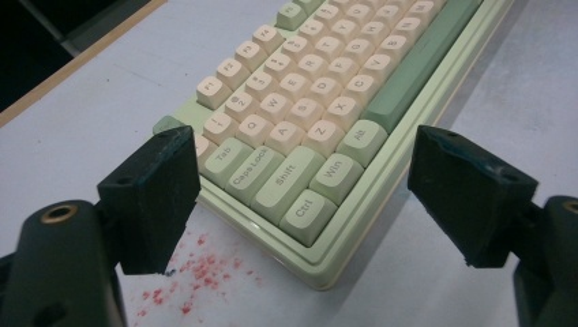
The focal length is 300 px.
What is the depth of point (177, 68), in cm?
29.0
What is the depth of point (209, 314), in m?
0.145
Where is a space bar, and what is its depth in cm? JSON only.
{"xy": [390, 104], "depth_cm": 15.2}
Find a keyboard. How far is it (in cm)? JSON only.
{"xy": [306, 112], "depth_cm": 16.3}
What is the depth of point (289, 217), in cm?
13.1
